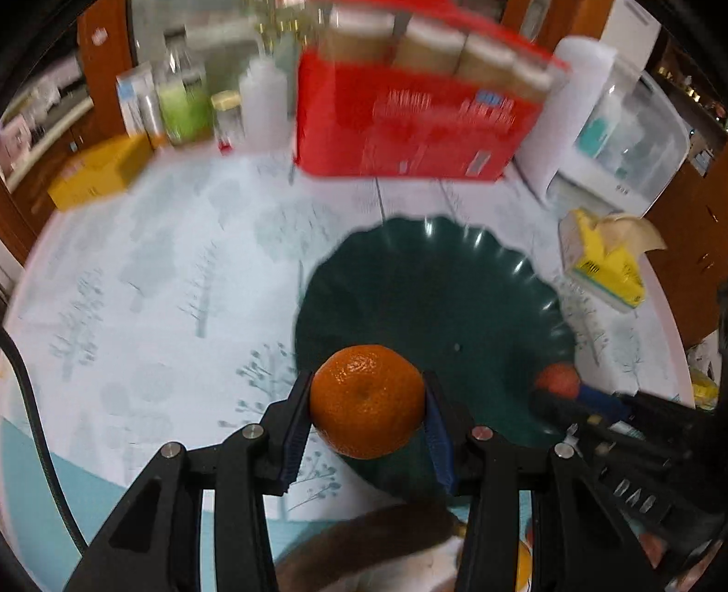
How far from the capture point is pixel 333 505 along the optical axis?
0.149 metres

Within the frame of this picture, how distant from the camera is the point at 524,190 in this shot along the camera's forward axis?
14.45 inches

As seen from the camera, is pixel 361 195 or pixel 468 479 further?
pixel 361 195

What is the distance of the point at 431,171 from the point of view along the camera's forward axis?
0.315 metres

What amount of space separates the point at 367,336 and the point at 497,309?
12.3 cm

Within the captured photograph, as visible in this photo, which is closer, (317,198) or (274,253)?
(274,253)

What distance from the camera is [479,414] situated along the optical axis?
0.615 ft

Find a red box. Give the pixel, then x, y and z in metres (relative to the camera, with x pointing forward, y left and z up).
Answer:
(411, 128), at (0.249, -0.048, 0.170)

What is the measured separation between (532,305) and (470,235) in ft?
0.293

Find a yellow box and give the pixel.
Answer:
[97, 174]

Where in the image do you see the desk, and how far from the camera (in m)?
(157, 271), 0.218 m

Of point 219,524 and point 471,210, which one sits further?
point 471,210

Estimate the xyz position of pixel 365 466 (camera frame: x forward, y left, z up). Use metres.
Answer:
(0.146, -0.001, -0.100)

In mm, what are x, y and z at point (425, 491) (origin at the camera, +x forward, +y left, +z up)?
(141, -38, -120)

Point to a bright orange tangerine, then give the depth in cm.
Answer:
(367, 400), 9.3 cm

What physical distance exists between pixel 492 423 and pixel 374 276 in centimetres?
15.0

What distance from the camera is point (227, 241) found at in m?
0.244

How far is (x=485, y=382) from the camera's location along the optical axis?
0.201m

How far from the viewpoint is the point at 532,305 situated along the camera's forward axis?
23.5cm

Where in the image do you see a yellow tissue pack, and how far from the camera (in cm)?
(605, 257), 24.5 cm

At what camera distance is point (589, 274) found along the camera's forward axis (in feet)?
0.864

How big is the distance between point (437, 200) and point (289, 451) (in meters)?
0.306
